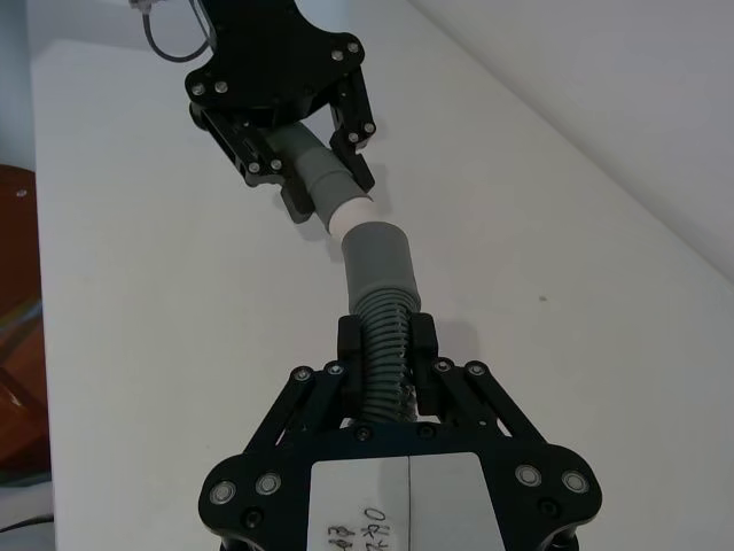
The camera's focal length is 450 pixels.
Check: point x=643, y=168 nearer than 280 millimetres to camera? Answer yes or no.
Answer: No
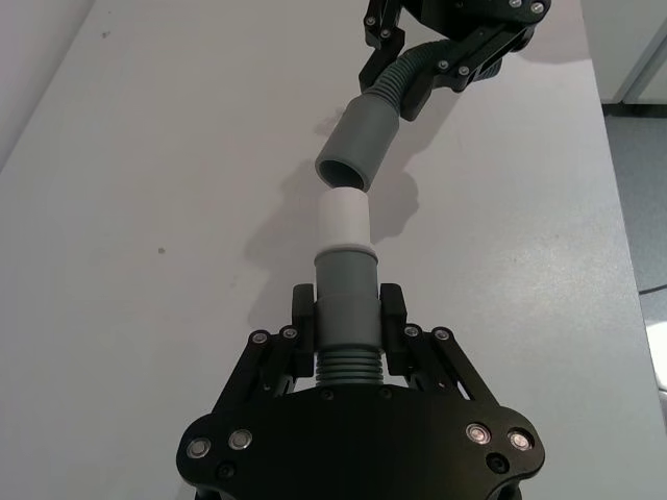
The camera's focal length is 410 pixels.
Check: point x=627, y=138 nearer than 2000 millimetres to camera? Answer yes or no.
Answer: Yes
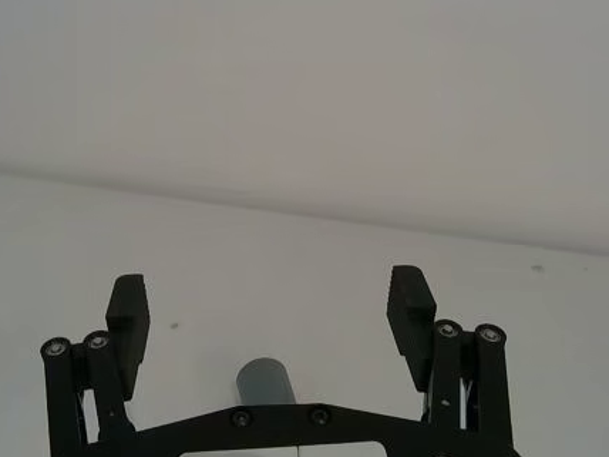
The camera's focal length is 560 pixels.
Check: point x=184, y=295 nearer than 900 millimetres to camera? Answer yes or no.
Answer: Yes
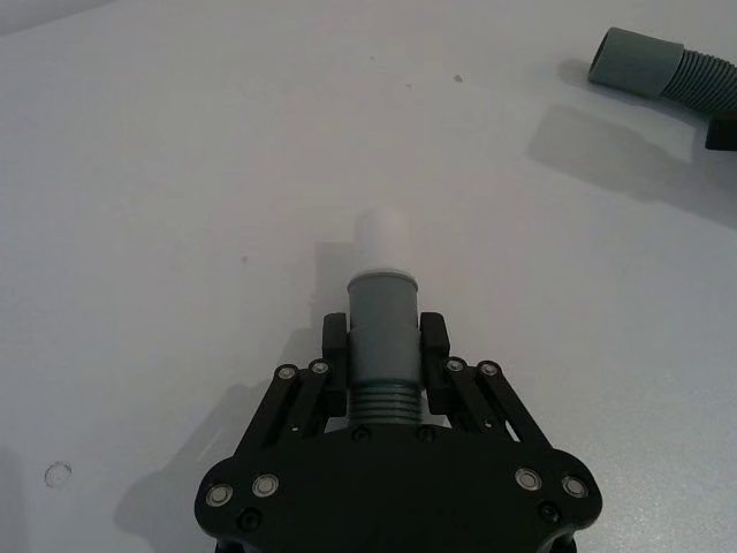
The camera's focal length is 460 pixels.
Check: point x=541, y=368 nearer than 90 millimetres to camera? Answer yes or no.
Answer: No
